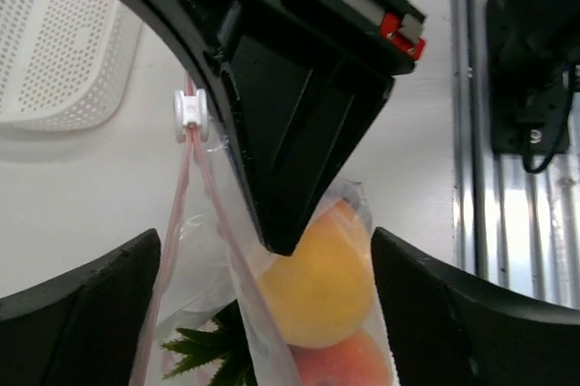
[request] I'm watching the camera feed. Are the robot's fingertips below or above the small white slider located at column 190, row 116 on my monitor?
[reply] below
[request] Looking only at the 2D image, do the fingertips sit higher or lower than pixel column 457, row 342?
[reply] higher
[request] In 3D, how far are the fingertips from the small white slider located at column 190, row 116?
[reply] about 5.0 cm
